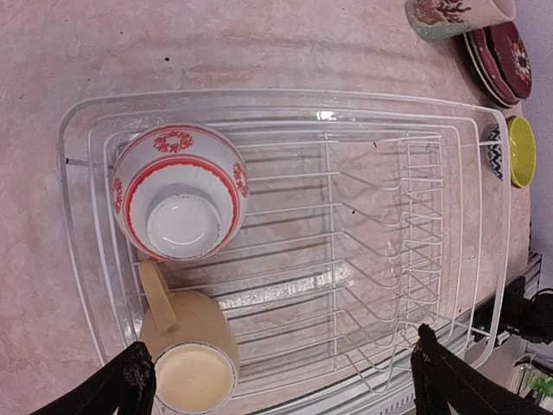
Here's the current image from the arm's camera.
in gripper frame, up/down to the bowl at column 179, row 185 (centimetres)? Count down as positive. -1.9
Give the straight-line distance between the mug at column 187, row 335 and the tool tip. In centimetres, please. 10.1
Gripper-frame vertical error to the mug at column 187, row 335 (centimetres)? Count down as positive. 5.9
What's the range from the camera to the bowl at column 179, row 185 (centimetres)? 18.4
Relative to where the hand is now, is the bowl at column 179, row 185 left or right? left
